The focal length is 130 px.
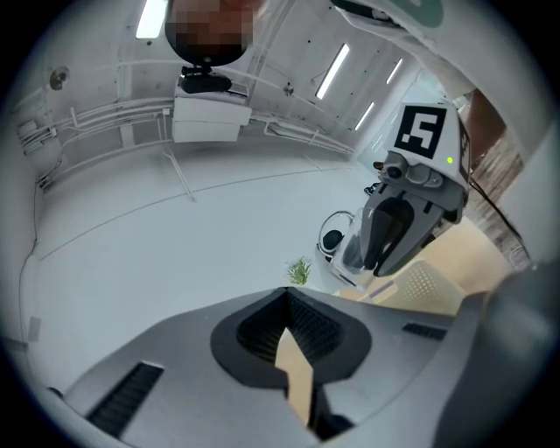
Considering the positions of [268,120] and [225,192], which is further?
[268,120]

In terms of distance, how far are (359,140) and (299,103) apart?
320.1 cm

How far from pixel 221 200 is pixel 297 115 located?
3.196 metres

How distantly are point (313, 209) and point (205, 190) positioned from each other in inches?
48.35

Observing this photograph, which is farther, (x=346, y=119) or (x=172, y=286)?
(x=346, y=119)

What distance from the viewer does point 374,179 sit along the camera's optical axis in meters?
4.299

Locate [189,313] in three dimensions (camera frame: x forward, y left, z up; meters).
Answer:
(0.064, 0.059, -0.058)

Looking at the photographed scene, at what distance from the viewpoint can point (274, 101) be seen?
6.855 feet

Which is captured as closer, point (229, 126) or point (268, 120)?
point (229, 126)

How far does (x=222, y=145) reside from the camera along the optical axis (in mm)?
1720

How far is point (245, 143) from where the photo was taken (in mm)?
2035

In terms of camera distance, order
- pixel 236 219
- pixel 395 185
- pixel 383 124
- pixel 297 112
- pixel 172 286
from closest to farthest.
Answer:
pixel 395 185 → pixel 172 286 → pixel 236 219 → pixel 297 112 → pixel 383 124

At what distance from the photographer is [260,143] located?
7.410 feet

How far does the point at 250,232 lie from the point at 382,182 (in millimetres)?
992

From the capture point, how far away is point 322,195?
193.8 cm

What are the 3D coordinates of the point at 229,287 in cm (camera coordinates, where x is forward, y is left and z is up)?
(74.7, 32.3, -39.9)

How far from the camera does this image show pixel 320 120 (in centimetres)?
331.1

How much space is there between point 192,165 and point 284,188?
3.660 ft

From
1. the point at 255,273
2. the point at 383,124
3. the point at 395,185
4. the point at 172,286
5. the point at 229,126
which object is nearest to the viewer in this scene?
the point at 395,185

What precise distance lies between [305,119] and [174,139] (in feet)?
10.904

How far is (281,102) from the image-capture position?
220.8cm

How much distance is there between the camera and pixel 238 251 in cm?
91.6

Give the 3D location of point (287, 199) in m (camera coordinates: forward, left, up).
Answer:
(1.525, -0.069, 0.288)
